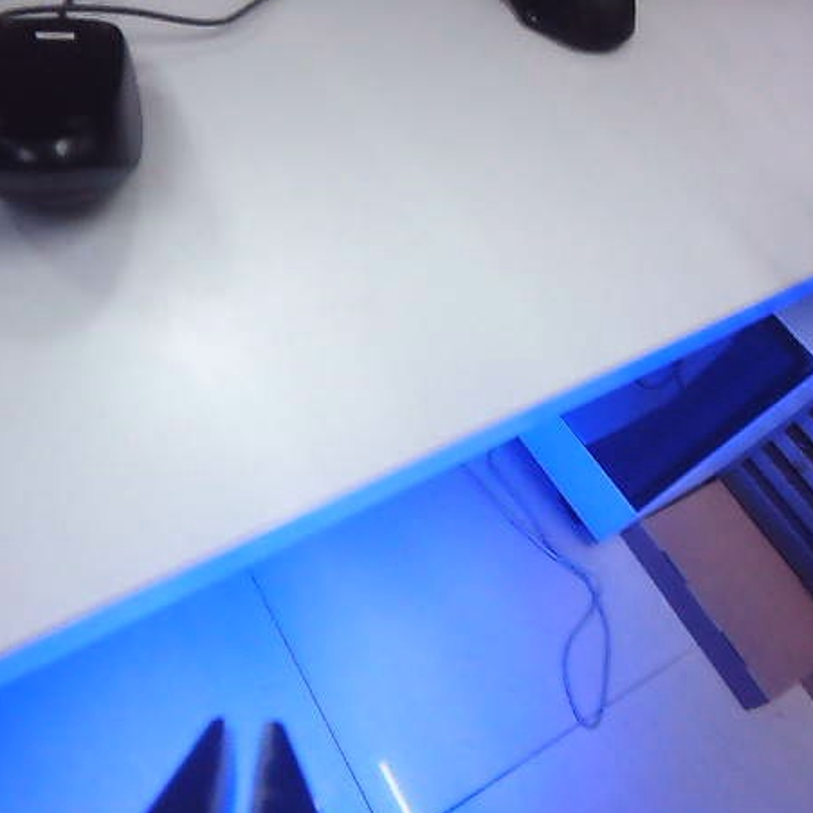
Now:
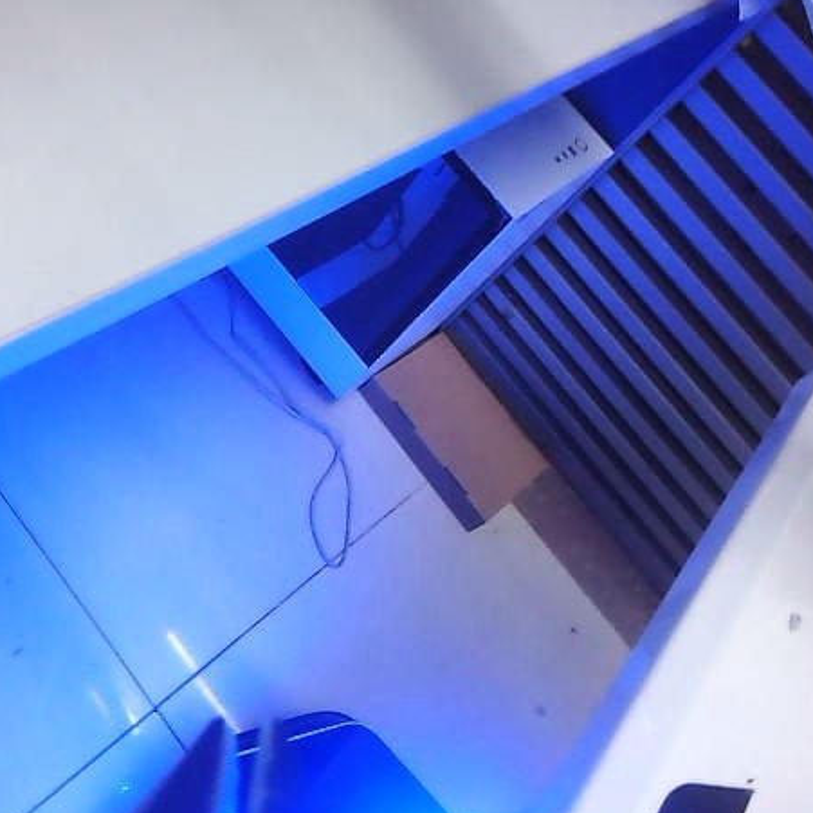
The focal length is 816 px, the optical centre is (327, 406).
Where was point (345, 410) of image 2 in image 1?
[606, 554]
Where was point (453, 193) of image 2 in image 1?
[750, 337]
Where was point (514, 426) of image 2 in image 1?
[805, 594]
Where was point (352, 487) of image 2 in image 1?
[611, 641]
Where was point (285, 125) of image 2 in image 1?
[633, 275]
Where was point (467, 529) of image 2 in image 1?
[745, 707]
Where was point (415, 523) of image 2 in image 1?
[681, 691]
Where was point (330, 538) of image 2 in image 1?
[585, 694]
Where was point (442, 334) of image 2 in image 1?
[719, 482]
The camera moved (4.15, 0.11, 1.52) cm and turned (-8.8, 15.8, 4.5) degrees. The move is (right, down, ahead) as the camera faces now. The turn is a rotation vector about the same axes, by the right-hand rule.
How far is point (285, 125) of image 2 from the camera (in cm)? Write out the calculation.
Same point in image 1: (633, 275)
Lens distortion: small
Corrected for the turn = (633, 275) rotated by (8.8, -15.8, -4.5) degrees = (386, 139)
Disparity in x = 386 − 285 = 101 px
Pixels from centre = 386 − 327 = 59 px
Depth = (focal length × move right − pixels from centre × move ahead) ÷ disparity = (816 × 4.15 − 59 × 1.52) ÷ 101 = (3386.4 − 89.68) ÷ 101 = 3296.72 ÷ 101 = 32.6 cm
